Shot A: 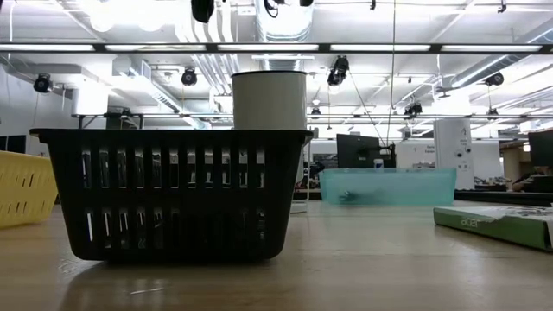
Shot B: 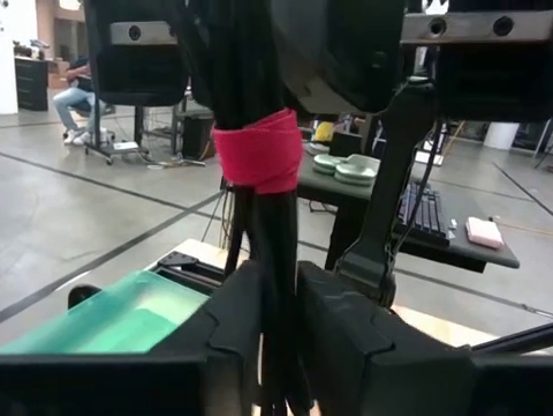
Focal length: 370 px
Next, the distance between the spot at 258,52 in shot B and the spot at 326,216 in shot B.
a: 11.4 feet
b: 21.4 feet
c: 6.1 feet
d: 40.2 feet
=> a
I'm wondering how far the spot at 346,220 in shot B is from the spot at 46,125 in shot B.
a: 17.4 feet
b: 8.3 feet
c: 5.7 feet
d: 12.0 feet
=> a
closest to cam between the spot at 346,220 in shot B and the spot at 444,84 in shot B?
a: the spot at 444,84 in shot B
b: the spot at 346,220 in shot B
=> a
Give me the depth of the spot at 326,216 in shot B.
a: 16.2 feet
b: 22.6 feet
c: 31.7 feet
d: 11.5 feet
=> d
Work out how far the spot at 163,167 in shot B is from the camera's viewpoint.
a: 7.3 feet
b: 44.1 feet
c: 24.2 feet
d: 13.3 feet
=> d
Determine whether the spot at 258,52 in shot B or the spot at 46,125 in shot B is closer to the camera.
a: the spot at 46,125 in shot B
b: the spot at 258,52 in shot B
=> b
